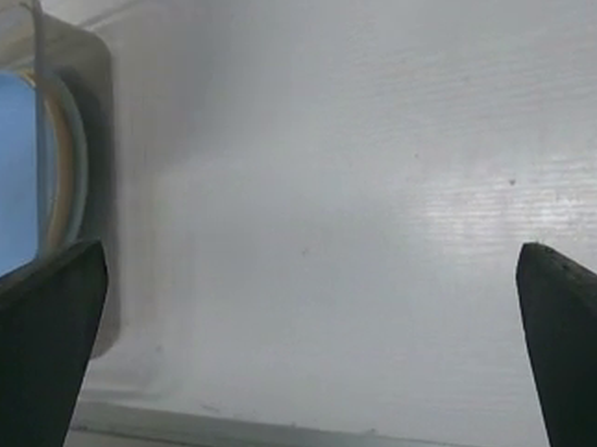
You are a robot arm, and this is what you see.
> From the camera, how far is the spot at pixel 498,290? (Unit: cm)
about 37.6 centimeters
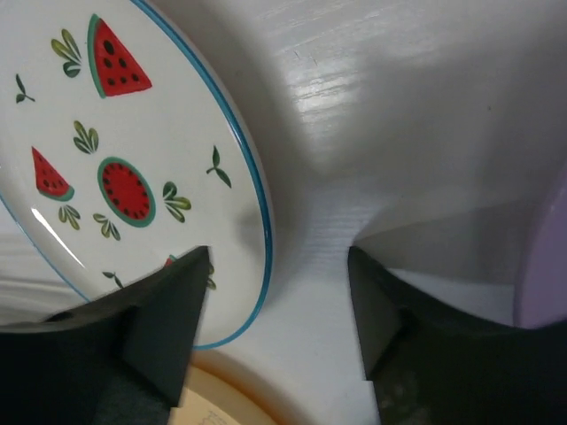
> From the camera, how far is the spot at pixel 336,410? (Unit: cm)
about 20.6 centimeters
